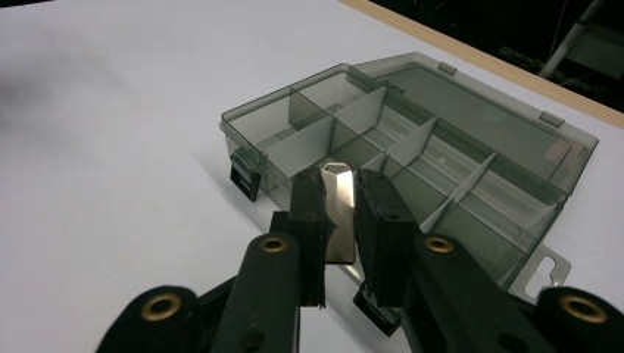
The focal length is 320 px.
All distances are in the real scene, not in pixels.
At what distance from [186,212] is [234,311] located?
179mm

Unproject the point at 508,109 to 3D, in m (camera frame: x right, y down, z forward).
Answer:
(0.201, -0.068, 0.324)

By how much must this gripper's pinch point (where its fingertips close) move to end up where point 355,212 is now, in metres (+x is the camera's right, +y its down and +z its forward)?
(0.004, 0.004, -0.021)

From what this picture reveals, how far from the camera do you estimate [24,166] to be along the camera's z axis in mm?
229

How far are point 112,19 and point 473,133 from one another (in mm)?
435

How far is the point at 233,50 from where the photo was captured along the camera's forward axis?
0.368 metres

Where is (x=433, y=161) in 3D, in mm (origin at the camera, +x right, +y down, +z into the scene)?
(102, -12, 268)

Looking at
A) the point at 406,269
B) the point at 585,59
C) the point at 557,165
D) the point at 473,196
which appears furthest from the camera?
the point at 585,59

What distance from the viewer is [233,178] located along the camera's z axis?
228mm

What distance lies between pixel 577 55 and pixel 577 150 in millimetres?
1360

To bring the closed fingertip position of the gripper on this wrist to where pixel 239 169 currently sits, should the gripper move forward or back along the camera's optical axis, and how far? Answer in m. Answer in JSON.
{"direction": "forward", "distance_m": 0.102}

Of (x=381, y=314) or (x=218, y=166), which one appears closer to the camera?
(x=381, y=314)

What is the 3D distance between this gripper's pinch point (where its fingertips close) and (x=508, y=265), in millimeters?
129

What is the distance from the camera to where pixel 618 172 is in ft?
0.924

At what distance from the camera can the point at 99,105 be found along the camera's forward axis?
28.2 cm

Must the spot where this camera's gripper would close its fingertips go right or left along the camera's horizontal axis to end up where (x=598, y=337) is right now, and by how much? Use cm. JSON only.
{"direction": "right", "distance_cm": 3.8}

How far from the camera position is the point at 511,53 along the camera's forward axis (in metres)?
1.604

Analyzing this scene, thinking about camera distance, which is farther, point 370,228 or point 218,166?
point 218,166

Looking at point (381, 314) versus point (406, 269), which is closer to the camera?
point (406, 269)

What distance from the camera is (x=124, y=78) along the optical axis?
31.2cm

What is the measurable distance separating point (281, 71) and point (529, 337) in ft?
1.100

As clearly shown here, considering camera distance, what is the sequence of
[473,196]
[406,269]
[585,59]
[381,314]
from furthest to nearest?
1. [585,59]
2. [473,196]
3. [381,314]
4. [406,269]

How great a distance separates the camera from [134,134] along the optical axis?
0.261 m

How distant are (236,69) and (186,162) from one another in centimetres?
14.2

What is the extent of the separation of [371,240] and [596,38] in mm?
1631

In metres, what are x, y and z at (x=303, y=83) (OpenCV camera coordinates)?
(-0.006, -0.076, 0.263)

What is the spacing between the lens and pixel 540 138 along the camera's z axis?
29.7cm
